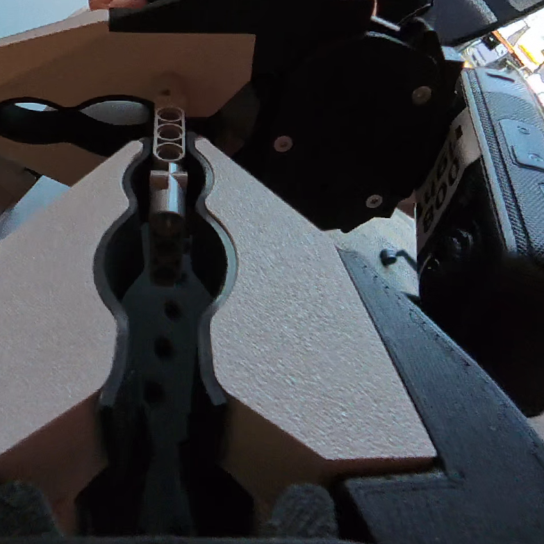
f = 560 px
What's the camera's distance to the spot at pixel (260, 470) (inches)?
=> Maybe 2.9 in.
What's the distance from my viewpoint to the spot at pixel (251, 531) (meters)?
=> It's about 0.235 m away.
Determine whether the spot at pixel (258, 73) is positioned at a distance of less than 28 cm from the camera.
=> yes
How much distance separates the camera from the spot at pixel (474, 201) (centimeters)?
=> 14.1 cm from the camera.
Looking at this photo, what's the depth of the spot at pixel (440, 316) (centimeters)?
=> About 14.0 cm.
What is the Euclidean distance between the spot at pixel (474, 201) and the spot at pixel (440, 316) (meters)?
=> Somewhere around 0.028 m.
